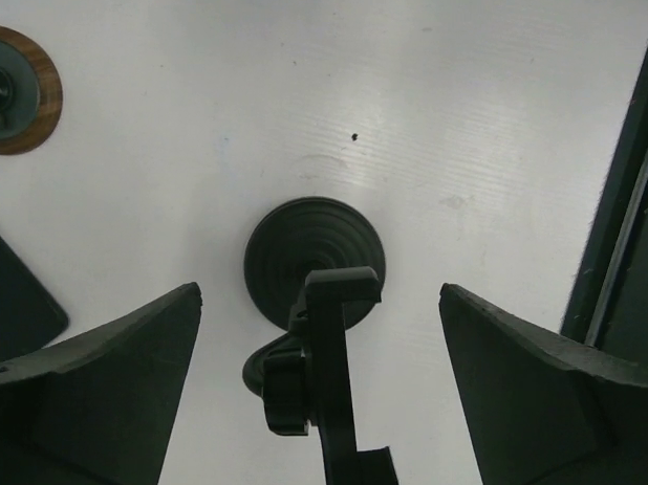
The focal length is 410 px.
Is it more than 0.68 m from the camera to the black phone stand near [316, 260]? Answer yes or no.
No.
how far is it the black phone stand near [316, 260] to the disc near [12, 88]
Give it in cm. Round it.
I'd say 26 cm.
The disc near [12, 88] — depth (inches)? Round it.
About 12 in from the camera.
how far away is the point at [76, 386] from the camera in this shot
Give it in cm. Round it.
I'd say 8 cm.
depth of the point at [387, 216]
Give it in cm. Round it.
I'd say 33 cm.
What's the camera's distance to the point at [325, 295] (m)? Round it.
Around 0.13 m.
